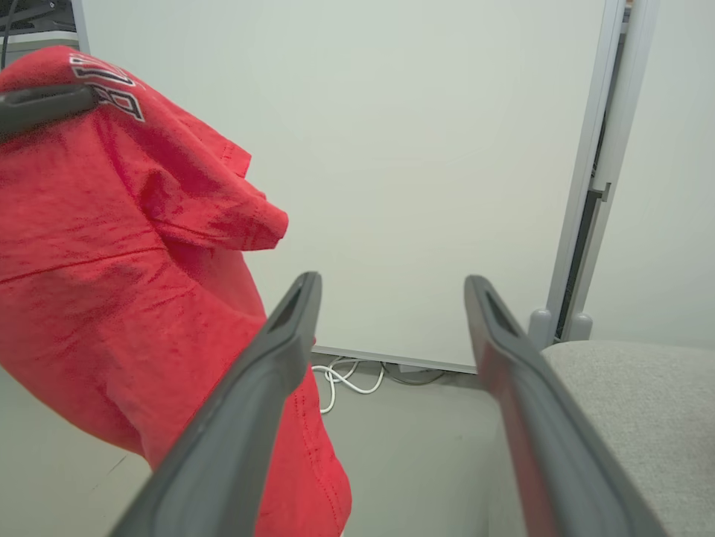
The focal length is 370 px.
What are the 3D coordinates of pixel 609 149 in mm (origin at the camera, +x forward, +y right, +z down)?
(567, 424, -201)

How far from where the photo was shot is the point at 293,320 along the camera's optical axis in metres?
0.09

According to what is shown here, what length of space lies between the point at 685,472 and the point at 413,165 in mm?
569

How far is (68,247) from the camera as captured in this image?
0.477 ft

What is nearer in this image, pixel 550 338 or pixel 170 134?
pixel 170 134

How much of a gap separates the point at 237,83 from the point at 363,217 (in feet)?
1.13

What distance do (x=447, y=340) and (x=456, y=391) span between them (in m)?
0.14

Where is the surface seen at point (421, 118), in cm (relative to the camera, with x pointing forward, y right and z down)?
(63.5, 11.3, -26.5)

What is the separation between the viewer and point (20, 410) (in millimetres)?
825

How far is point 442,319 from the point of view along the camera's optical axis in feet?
2.53

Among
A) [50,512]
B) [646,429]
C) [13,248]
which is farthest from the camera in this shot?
[50,512]

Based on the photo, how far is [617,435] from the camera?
285mm

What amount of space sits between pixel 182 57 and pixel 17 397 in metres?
0.83

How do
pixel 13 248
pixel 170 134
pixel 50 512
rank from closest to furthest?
pixel 13 248 < pixel 170 134 < pixel 50 512

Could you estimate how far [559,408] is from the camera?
0.207ft

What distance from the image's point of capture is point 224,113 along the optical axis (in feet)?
2.41

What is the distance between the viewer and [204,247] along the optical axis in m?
0.18

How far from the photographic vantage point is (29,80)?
0.476 ft

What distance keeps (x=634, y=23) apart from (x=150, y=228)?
27.77 inches

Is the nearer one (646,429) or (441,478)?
(646,429)

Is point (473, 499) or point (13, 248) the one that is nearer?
point (13, 248)

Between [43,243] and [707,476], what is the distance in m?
0.42

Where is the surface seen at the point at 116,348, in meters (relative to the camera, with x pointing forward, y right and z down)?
(0.155, -0.097, 0.032)
